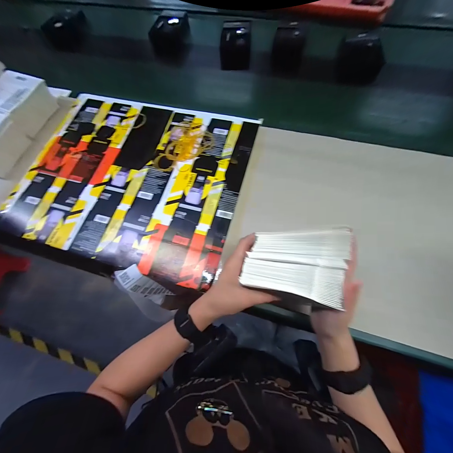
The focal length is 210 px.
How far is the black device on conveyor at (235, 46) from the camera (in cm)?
59.2
